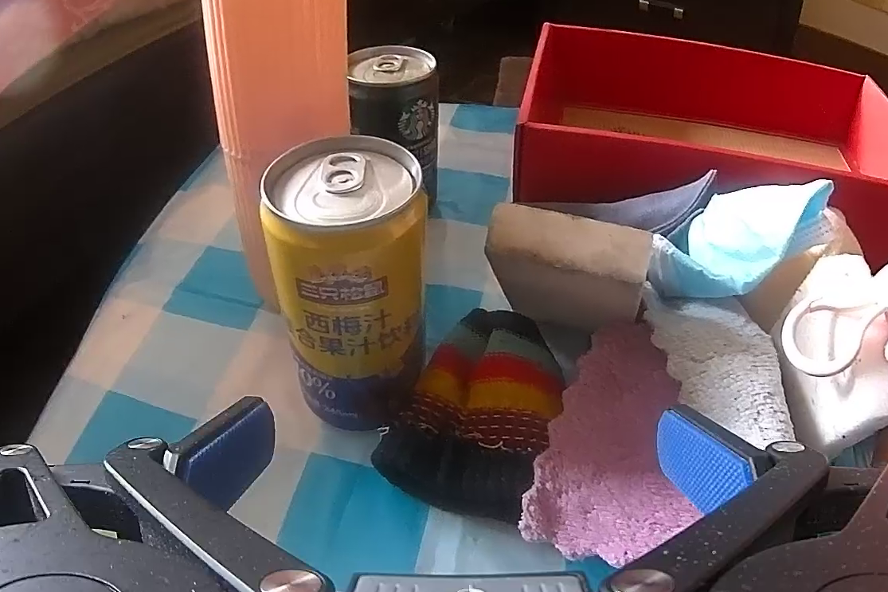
Question: After turning this image 90 degrees to the left, is the blue cloth @ x=721, y=253 in the top or bottom half?
Answer: top

Question: If the left and right halves of the photo were swapped, would the blue cloth @ x=721, y=253 end up in the right half?
Answer: no

